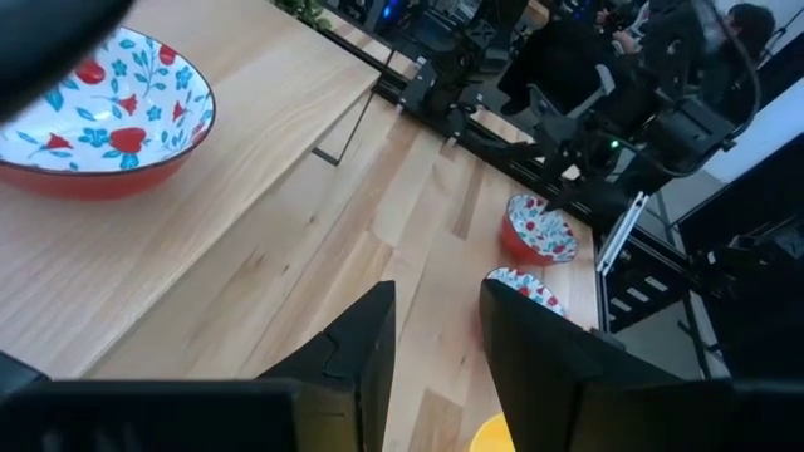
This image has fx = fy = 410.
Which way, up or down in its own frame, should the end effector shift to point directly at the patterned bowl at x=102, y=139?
It's up in the gripper's frame.

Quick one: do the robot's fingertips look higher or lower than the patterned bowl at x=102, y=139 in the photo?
In the photo, the robot's fingertips appear lower than the patterned bowl at x=102, y=139.

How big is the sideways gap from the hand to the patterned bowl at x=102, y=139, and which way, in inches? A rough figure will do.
7 inches to the left, more or less.

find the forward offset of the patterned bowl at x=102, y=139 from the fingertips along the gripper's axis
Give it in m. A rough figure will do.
Still 0.14 meters.

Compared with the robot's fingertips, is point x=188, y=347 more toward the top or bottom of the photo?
Point x=188, y=347 is nearer the bottom of the photo than the robot's fingertips.

